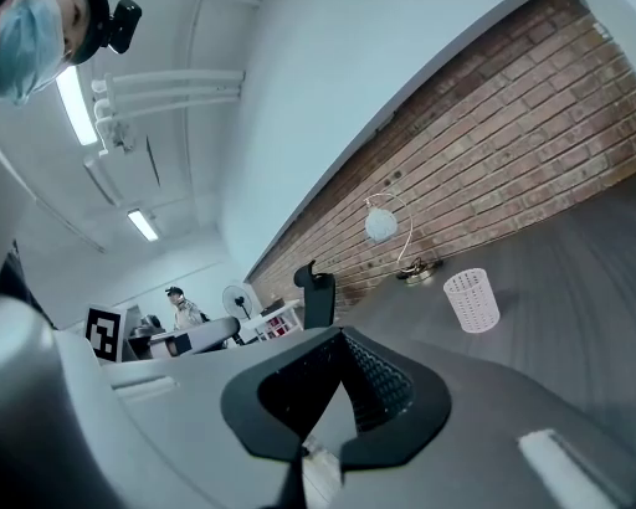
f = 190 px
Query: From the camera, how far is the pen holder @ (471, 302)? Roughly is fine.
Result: 0.26 meters
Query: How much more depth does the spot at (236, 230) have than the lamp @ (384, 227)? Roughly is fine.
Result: 2.13 meters
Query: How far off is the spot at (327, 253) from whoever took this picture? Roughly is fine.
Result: 1.43 meters
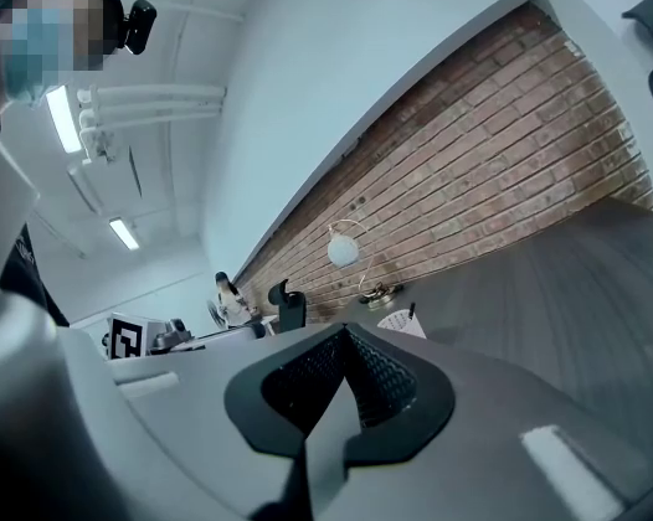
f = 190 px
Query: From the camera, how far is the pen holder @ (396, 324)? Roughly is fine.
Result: 0.39 meters
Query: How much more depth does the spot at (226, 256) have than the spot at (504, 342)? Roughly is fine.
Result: 2.29 meters
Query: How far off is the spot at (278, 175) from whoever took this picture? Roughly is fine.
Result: 1.01 meters
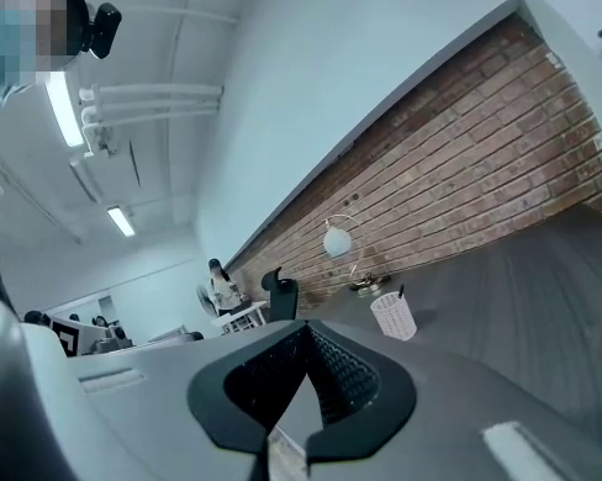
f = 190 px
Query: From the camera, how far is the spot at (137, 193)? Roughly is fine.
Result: 2.49 meters
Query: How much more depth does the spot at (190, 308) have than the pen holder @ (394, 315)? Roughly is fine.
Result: 3.33 meters
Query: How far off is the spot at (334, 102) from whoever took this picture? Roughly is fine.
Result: 0.69 meters
